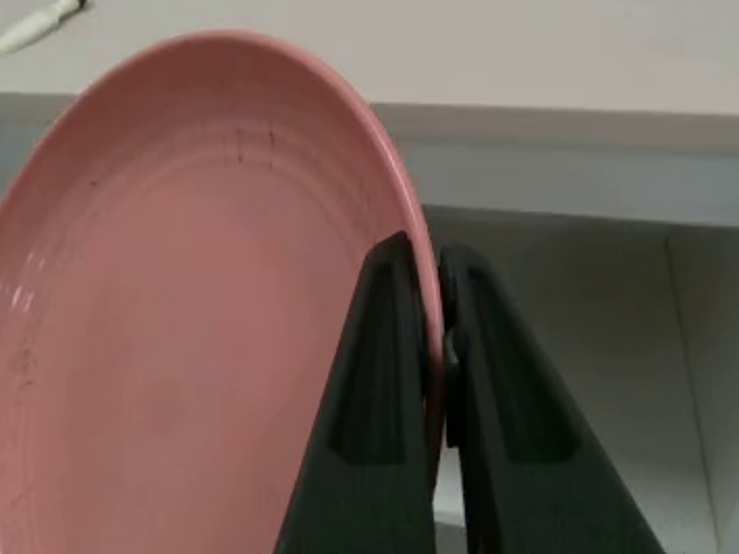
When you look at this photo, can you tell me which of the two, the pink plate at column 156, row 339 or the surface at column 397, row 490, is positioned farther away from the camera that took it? Looks like the pink plate at column 156, row 339.
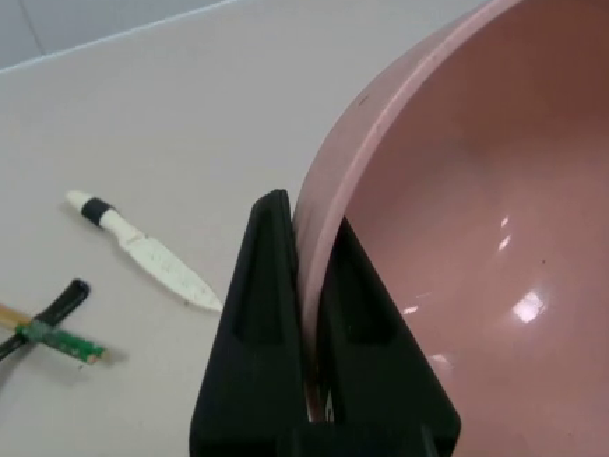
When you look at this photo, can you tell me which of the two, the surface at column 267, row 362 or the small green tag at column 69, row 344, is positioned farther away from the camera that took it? Looks like the small green tag at column 69, row 344.
